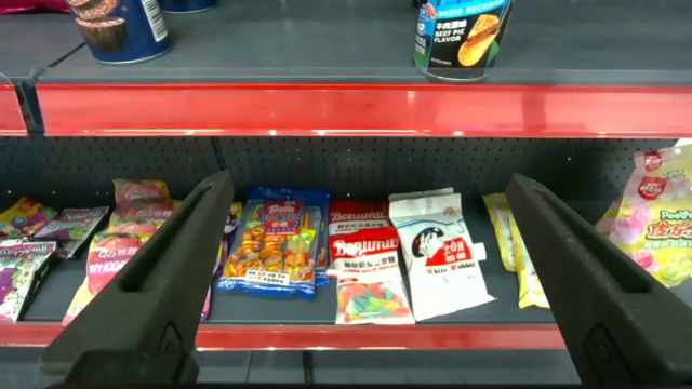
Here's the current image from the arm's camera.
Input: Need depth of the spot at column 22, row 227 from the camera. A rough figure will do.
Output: around 68 centimeters
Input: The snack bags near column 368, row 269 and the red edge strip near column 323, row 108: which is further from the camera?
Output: the snack bags
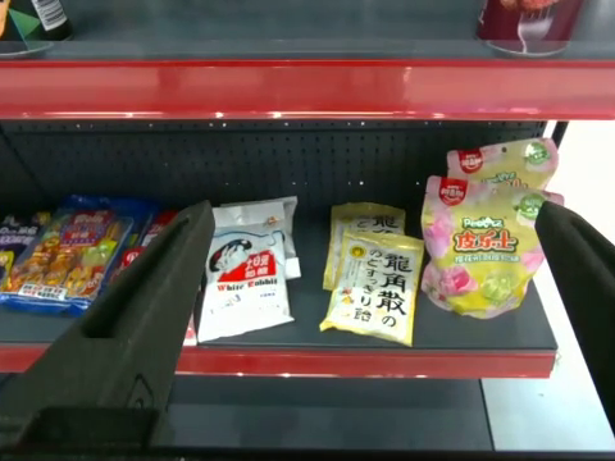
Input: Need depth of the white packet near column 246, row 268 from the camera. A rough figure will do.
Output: around 65 centimeters
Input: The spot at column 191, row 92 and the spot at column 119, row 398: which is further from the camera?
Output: the spot at column 191, row 92
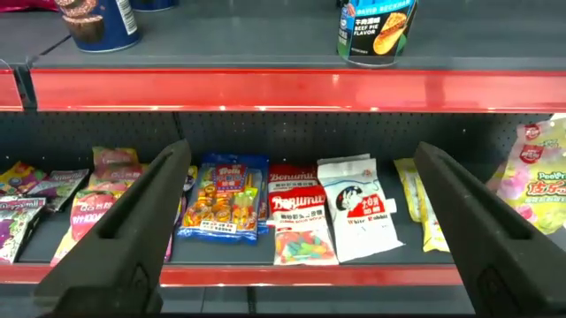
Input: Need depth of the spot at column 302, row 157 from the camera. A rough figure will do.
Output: around 73 centimeters
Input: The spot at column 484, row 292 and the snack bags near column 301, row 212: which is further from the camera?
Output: the snack bags near column 301, row 212
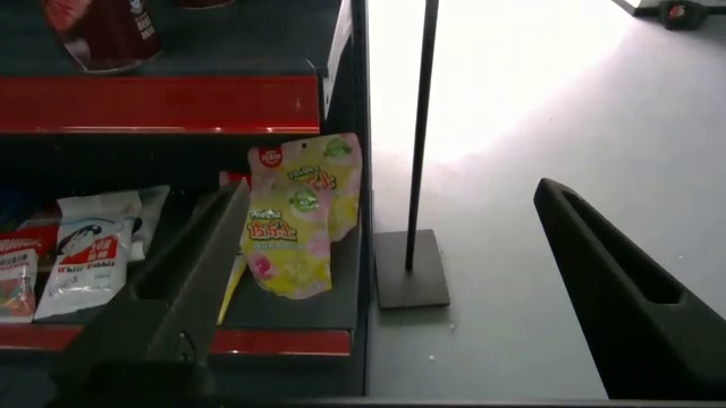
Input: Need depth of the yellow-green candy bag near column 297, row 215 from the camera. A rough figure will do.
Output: around 51 centimeters
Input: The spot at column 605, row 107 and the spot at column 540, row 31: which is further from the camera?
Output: the spot at column 540, row 31
